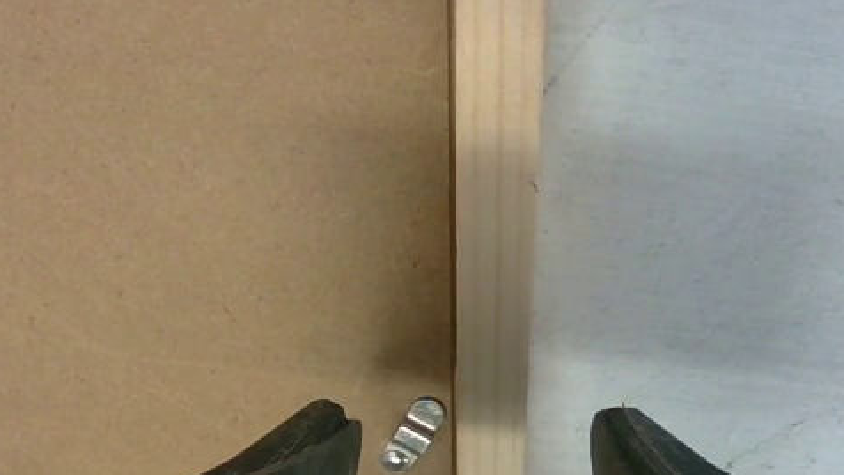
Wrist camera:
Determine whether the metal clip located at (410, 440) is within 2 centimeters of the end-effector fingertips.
No
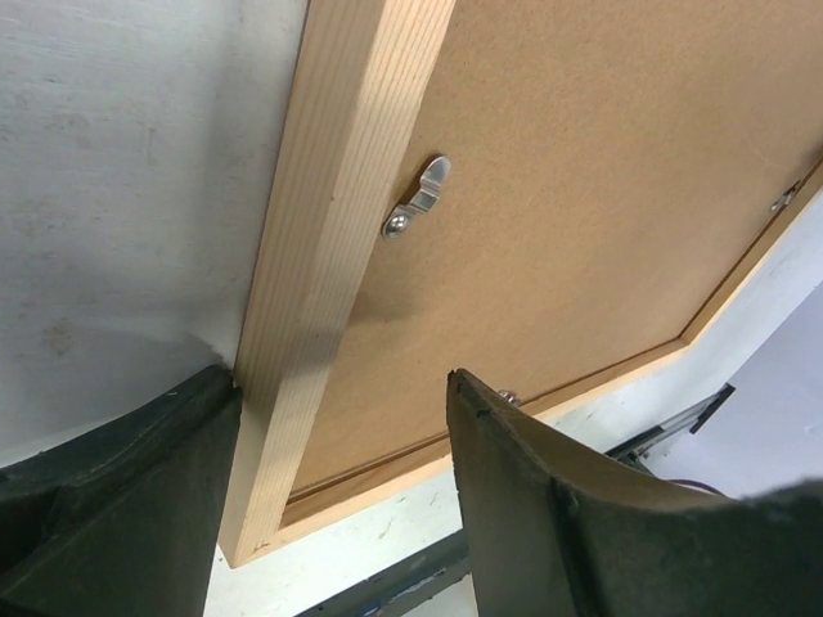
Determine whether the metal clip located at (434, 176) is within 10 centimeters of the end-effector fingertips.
Yes
